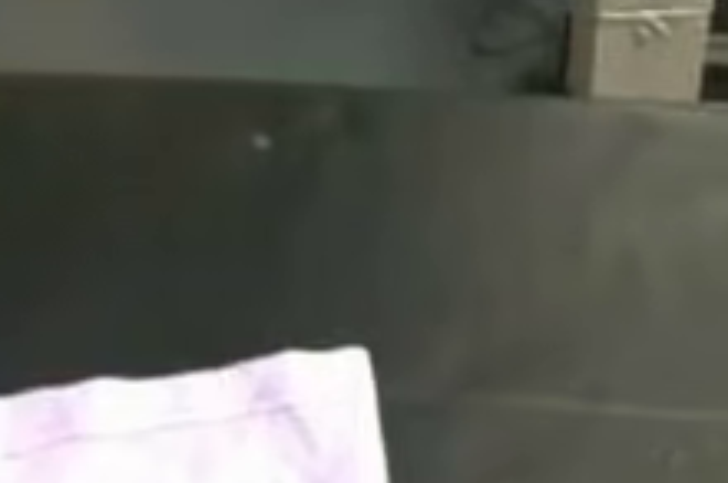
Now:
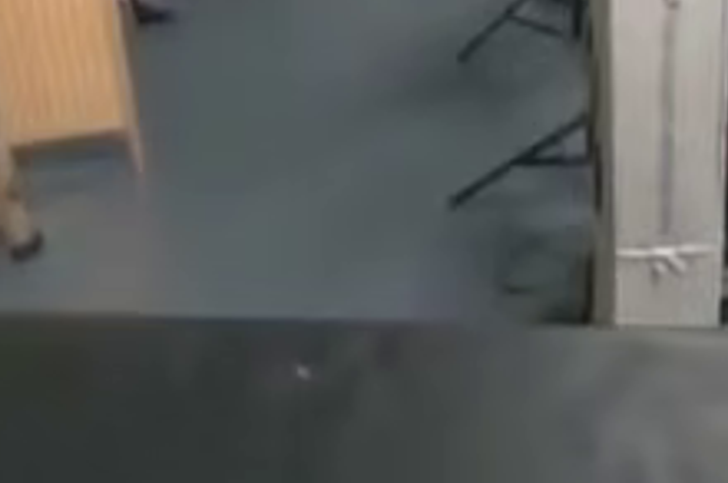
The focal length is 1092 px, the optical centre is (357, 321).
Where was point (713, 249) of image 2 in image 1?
[699, 14]
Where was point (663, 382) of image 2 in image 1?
[655, 163]
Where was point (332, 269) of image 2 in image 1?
[295, 25]
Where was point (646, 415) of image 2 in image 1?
[636, 200]
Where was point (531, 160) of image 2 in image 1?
out of view
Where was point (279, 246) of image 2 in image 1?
out of view
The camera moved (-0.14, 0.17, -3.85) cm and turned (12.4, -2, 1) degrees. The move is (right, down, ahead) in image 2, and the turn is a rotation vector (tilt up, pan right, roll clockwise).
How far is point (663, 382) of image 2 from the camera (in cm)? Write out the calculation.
Same point in image 1: (655, 163)
Lens distortion: small
With the camera's turn undone = (655, 163) rotated by (-12.4, 2, -1) degrees = (693, 395)
Parallax in x = 693 − 663 = 30 px
Pixels from centre = 693 − 357 = 336 px
Depth = (focal length × move right − pixels from centre × move ahead) ÷ parallax = (1092 × (-0.14) − 336 × (-3.85)) ÷ 30 = (-152.88 − (-1293.6)) ÷ 30 = 1140.72 ÷ 30 = 38.0 cm
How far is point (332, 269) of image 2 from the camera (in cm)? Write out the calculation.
Same point in image 1: (295, 25)
Lens distortion: small
With the camera's turn undone = (295, 25) rotated by (-12.4, 2, -1) degrees = (332, 269)
Parallax in x = 332 − 332 = 0 px, too small to triangulate
Depth ≈ 215.6 cm
